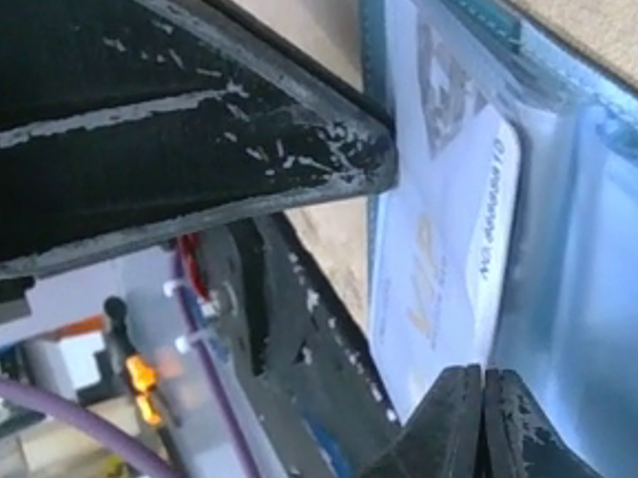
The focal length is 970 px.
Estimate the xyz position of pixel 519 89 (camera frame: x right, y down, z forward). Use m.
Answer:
(0.029, -0.022, 0.136)

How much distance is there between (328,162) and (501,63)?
0.054m

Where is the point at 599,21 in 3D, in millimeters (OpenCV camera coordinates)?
(38, -29, 124)

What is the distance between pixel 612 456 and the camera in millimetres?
138

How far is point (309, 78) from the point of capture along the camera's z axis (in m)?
0.180

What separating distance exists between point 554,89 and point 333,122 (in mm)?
57

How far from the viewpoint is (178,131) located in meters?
0.181

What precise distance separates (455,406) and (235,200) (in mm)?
81

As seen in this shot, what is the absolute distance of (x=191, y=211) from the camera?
185 mm

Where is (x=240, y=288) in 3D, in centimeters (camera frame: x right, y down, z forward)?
(-2.6, 1.7, 34.5)

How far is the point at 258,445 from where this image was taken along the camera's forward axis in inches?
17.80

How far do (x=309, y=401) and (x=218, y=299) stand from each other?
6.8 cm

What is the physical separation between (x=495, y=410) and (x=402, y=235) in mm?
79

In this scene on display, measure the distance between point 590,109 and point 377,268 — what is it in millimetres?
92

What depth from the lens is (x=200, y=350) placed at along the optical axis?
19.29 inches

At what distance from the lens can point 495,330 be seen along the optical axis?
0.154 metres

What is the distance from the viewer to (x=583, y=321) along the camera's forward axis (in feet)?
0.450

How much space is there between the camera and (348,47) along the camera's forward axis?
213 millimetres
